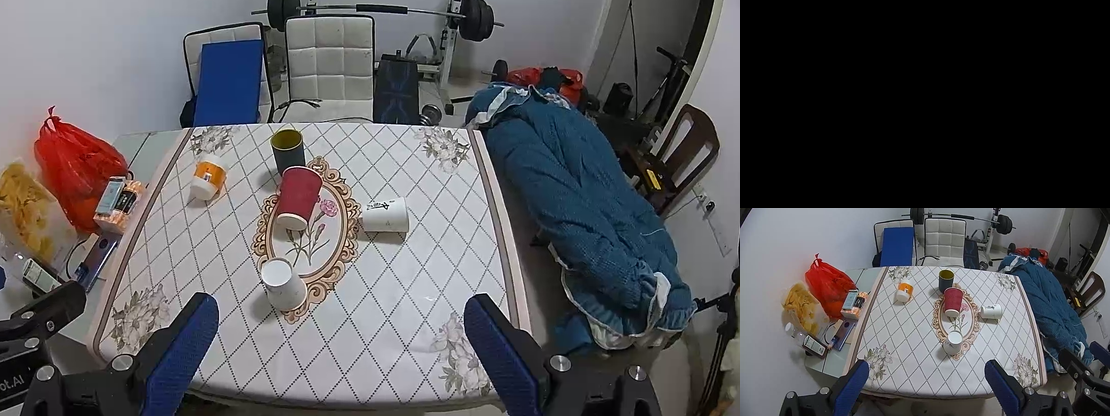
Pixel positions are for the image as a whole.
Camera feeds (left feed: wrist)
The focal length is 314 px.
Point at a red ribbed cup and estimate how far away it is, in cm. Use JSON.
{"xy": [298, 197], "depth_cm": 60.9}
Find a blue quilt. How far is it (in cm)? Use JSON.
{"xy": [582, 213], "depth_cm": 101.5}
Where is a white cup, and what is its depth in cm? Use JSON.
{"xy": [284, 285], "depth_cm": 49.3}
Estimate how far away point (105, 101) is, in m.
0.759
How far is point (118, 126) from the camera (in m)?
0.851
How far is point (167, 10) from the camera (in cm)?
98.3
